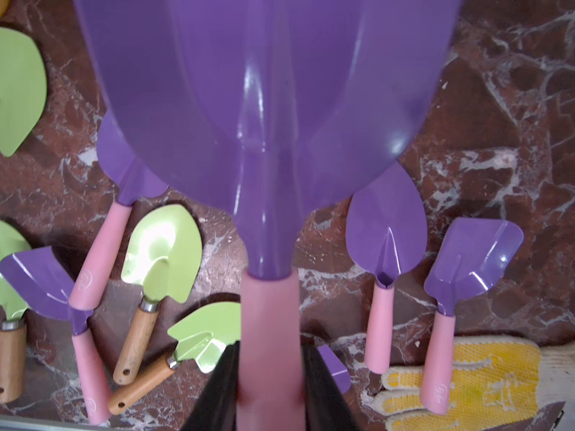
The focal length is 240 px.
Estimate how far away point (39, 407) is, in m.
0.321
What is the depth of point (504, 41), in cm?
19.8
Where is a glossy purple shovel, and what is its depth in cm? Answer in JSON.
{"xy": [482, 243], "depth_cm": 22.1}
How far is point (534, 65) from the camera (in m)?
0.202
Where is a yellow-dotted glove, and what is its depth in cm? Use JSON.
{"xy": [510, 378], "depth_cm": 27.4}
